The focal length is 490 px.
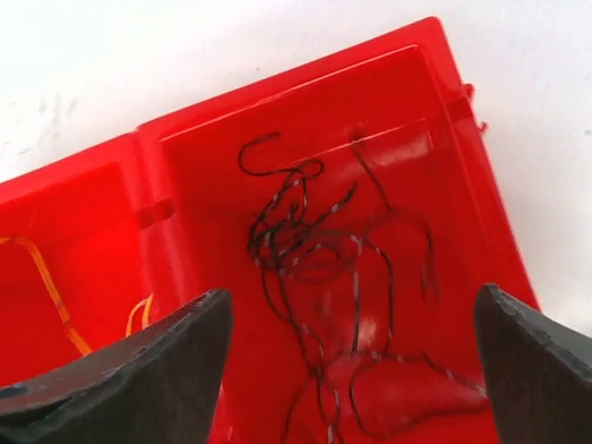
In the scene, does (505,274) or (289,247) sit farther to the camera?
(289,247)

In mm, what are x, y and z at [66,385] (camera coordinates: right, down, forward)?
(-35, 26, 80)

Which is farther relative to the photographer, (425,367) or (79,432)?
(425,367)

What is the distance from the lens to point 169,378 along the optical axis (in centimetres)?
10.3

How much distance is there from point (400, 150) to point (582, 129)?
0.287ft

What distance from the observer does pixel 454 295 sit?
225 mm

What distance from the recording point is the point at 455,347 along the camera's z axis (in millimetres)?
223

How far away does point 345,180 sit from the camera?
0.787 feet

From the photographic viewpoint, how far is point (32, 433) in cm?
6.2

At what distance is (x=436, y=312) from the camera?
227mm

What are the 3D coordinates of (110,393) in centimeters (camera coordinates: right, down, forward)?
(-2.9, 2.7, 8.0)

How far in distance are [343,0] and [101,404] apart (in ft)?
0.79

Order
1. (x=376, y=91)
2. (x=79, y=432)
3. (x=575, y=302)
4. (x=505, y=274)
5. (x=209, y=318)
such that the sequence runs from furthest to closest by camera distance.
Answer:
(x=575, y=302)
(x=376, y=91)
(x=505, y=274)
(x=209, y=318)
(x=79, y=432)

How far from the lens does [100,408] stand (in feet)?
0.25

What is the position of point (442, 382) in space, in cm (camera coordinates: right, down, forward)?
(7.0, 7.6, 22.3)

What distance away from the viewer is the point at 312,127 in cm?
20.1

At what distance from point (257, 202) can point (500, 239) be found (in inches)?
4.89

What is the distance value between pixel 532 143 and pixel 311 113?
0.11m

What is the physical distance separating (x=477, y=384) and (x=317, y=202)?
0.12 meters

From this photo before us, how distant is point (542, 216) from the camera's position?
0.22 metres

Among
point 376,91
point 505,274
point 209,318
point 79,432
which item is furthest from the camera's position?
point 376,91

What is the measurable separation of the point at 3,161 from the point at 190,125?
0.18 m
